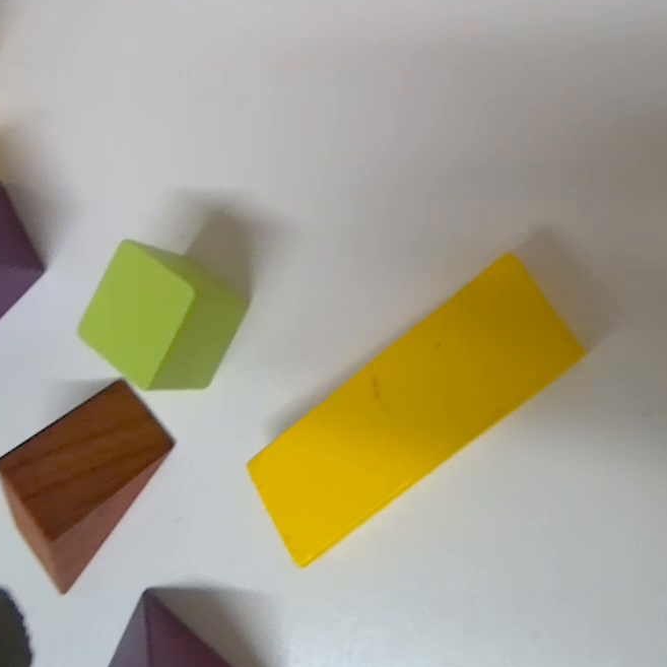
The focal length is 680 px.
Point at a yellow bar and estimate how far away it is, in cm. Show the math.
Position in the image: (491, 347)
Opposite edges: (270, 514), (548, 303)
Span in the image = sqrt((548 - 270)**2 + (514 - 303)**2) = 349 px
Actual span ~ 8.9 cm
Distance = focal length * actual span / span in the image = 680 * 8.9 / 349 = 17.3 cm
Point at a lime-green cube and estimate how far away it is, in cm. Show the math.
Position in the image: (160, 322)
Opposite edges: (97, 289), (224, 354)
Span in the image = sqrt((224 - 97)**2 + (354 - 289)**2) = 143 px
Actual span ~ 4.0 cm
Distance = focal length * actual span / span in the image = 680 * 4.0 / 143 = 19.0 cm
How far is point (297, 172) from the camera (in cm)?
21.4
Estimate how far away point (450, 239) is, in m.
0.194
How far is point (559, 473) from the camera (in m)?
0.175
